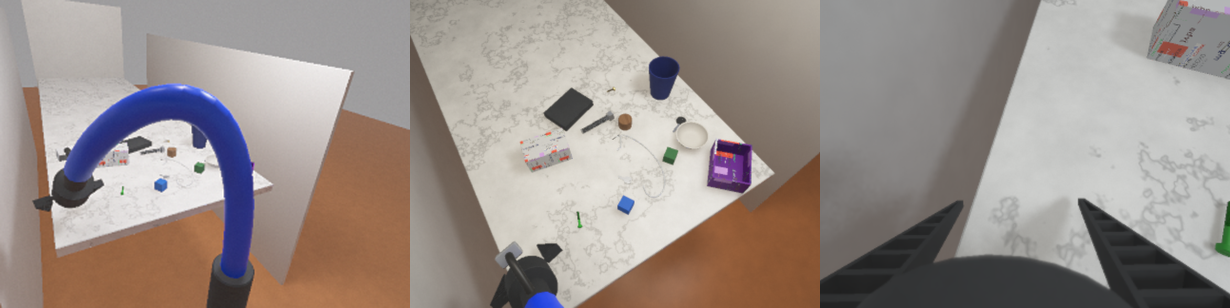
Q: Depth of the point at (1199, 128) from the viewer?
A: about 0.182 metres
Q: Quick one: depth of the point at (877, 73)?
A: about 0.187 metres
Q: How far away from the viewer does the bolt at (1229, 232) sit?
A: about 0.140 metres
